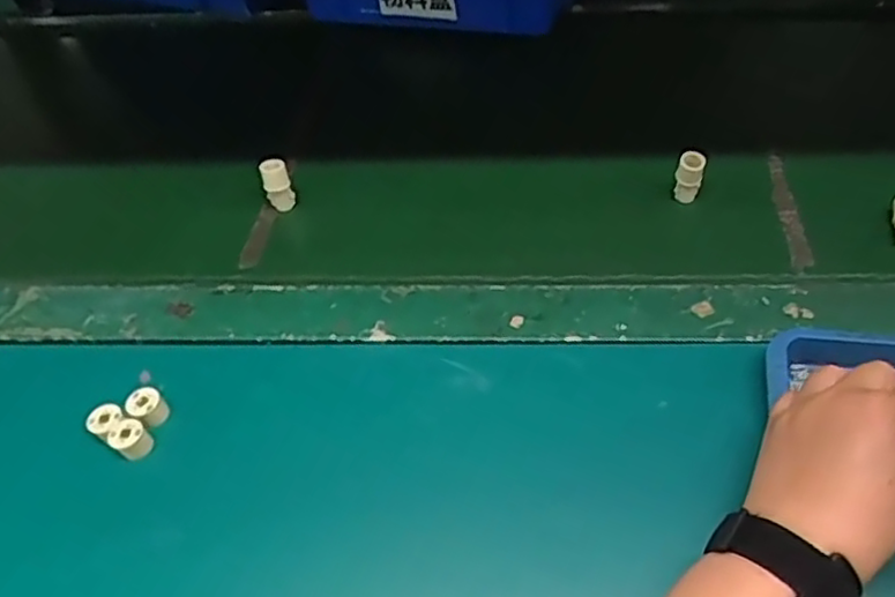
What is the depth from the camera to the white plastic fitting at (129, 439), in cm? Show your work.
Edges: (113, 425), (150, 452)
Real size across the view ≈ 2.9 cm
Size in the image = √((150 − 113)² + (452 − 425)²) = 46 px
Focal length ≈ 750 px
Distance = focal length × real size / size in the image = 750 × 2.9 / 46 = 47.3 cm
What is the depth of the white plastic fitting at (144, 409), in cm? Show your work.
Edges: (129, 394), (168, 416)
Real size across the view ≈ 2.9 cm
Size in the image = √((168 − 129)² + (416 − 394)²) = 45 px
Distance = focal length × real size / size in the image = 750 × 2.9 / 45 = 48.3 cm
